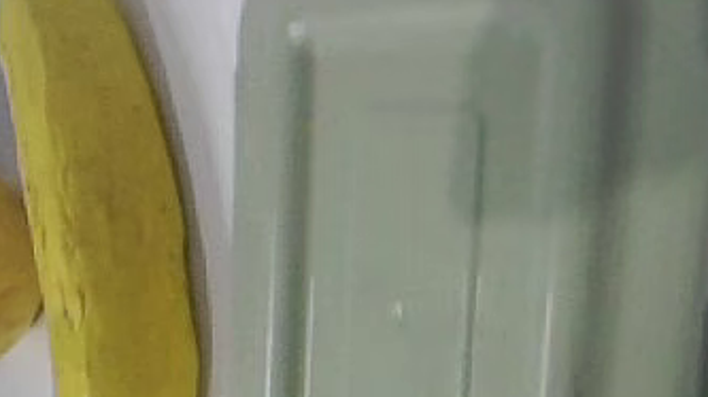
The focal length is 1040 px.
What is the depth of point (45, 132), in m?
0.294
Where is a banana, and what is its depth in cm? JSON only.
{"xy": [100, 185], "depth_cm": 29.4}
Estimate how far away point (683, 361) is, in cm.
15.8
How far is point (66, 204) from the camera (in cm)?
29.1
